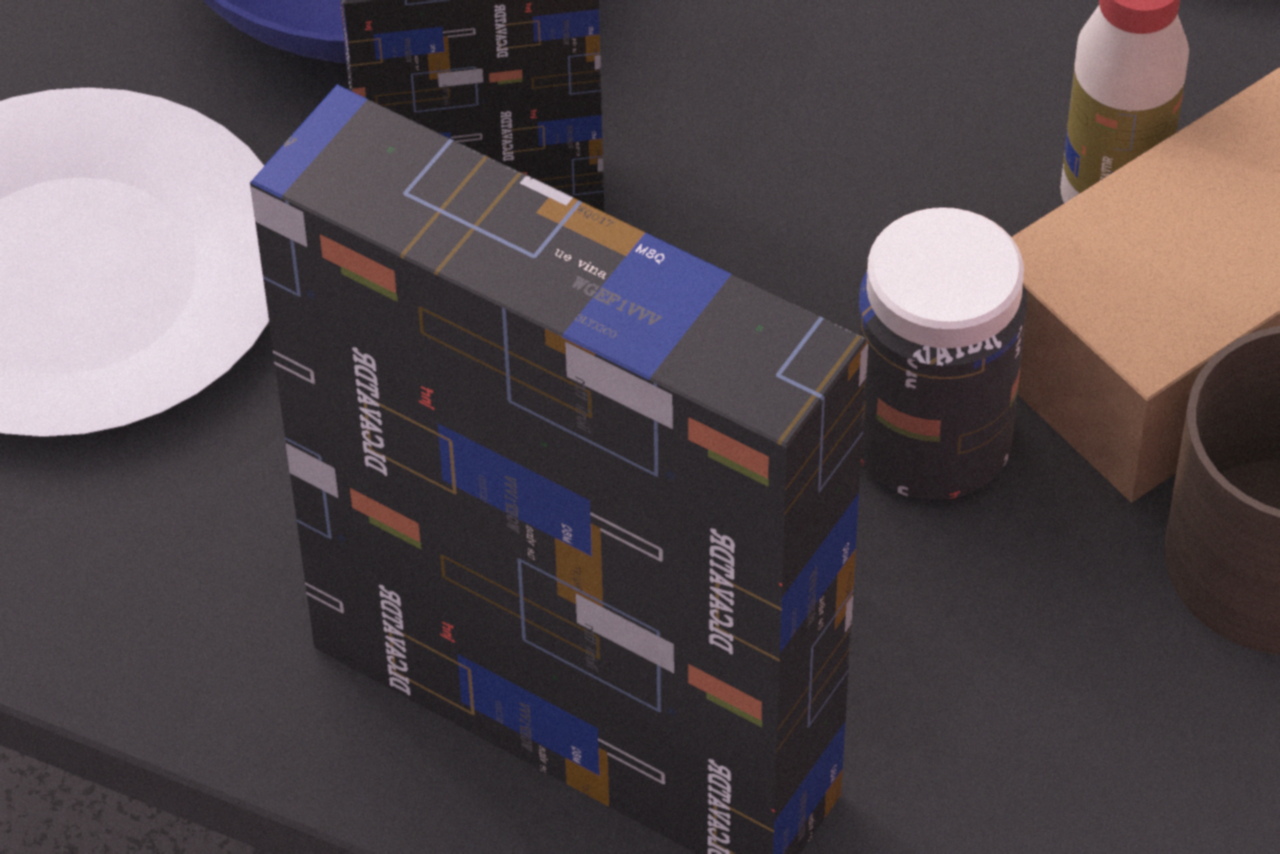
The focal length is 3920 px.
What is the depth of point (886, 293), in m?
1.398
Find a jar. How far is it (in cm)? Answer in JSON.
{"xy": [941, 352], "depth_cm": 140.3}
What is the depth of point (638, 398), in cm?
119.0
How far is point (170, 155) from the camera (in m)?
1.569
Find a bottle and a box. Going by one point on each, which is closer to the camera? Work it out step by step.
Bottle: pixel (1123, 88), depth ~ 148.7 cm
Box: pixel (565, 478), depth ~ 124.9 cm
Compare the depths: 124.9 < 148.7
Closer: box
